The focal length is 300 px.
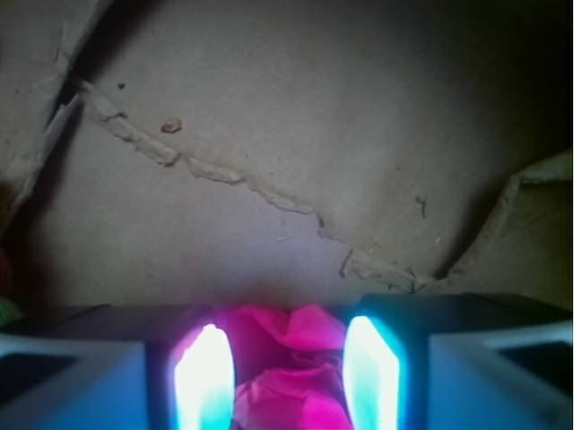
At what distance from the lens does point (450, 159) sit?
80 millimetres

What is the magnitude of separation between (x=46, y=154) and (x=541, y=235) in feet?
0.43

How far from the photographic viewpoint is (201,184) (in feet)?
0.24

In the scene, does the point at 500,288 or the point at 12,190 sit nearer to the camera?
the point at 12,190

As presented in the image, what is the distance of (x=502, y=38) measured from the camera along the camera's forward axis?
7.4 cm

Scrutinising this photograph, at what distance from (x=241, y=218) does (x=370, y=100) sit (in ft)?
0.15

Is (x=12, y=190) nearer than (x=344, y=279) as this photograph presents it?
Yes

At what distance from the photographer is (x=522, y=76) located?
7.6cm

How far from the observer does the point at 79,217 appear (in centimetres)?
7.1

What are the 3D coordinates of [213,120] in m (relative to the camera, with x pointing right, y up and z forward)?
(-0.015, 0.024, 0.073)

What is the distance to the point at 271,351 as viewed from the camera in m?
0.08

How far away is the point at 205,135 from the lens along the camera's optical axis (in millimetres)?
73

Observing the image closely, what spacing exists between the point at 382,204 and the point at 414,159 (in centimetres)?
1.5

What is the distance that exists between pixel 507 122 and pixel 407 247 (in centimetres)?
4.6

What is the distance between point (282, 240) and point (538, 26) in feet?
0.31

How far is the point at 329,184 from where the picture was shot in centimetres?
7.8

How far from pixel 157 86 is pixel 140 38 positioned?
12 millimetres

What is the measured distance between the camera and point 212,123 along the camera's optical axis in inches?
2.87

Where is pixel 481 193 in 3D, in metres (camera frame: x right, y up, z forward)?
(0.060, 0.007, 0.082)

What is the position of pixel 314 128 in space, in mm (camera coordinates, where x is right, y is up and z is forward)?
(11, 23, 76)
